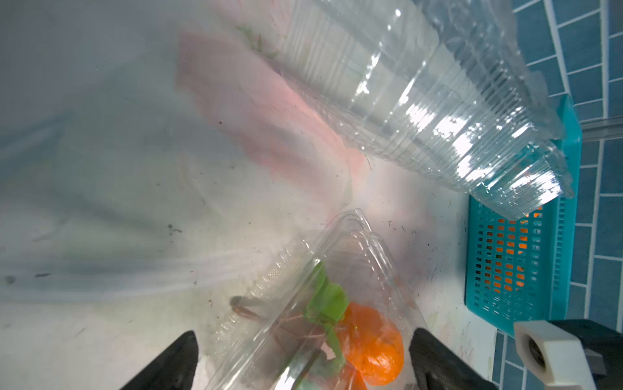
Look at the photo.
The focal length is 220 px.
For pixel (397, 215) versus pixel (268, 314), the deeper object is pixel (397, 215).
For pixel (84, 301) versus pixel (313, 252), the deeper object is pixel (313, 252).
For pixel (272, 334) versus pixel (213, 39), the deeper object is pixel (272, 334).
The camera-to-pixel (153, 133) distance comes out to 11.8 cm.
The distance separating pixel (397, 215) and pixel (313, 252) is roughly 12.8 cm.
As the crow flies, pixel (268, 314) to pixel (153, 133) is 13.3 cm.
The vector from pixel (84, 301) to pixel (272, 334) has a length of 11.4 cm.
